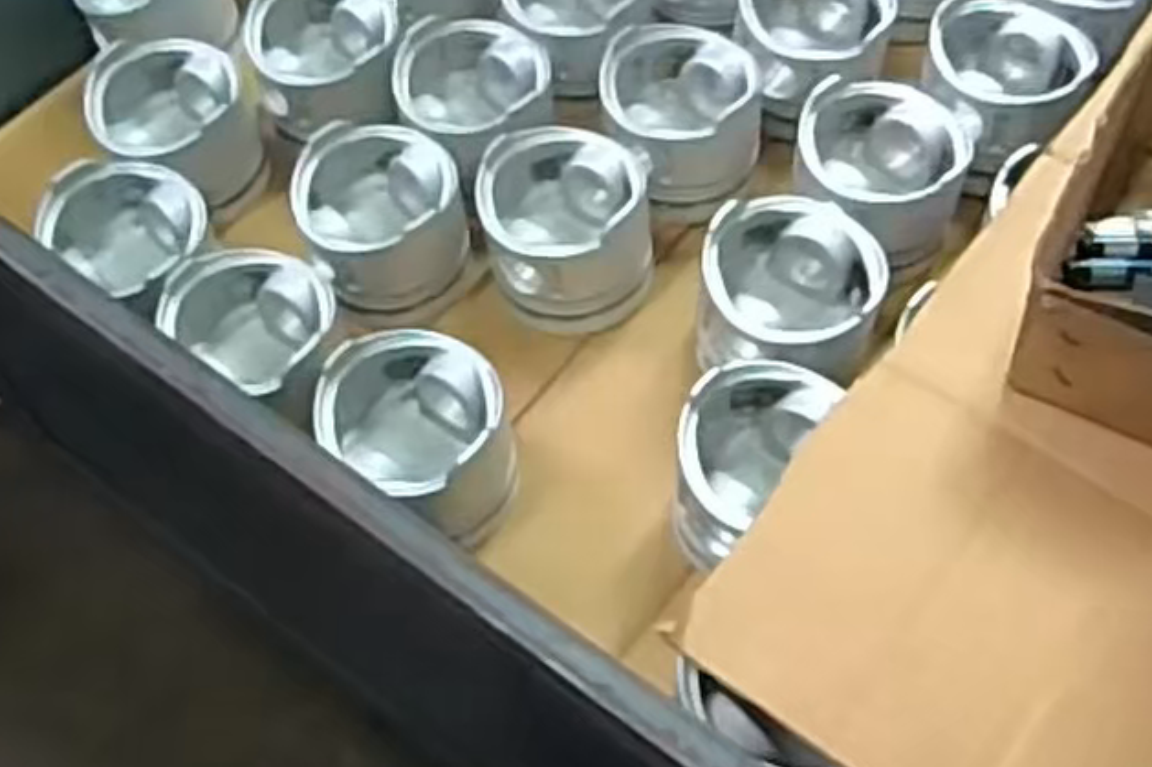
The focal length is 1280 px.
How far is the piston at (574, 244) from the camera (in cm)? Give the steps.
Endpoints: (560, 124), (560, 336)
True span: about 13.6 cm
Apparent span = 336 - 124 = 212 px
Depth = focal length * true span / apparent span = 1280 * 13.6 / 212 = 82.1 cm
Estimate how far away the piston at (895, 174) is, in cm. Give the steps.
Endpoints: (891, 81), (892, 269)
True span: about 12.1 cm
Apparent span = sqrt((892 - 891)^2 + (269 - 81)^2) = 188 px
Depth = focal length * true span / apparent span = 1280 * 12.1 / 188 = 82.4 cm
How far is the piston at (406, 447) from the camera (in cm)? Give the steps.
Endpoints: (326, 361), (516, 488)
True span: about 13.1 cm
Apparent span = sqrt((516 - 326)^2 + (488 - 361)^2) = 229 px
Depth = focal length * true span / apparent span = 1280 * 13.1 / 229 = 73.2 cm
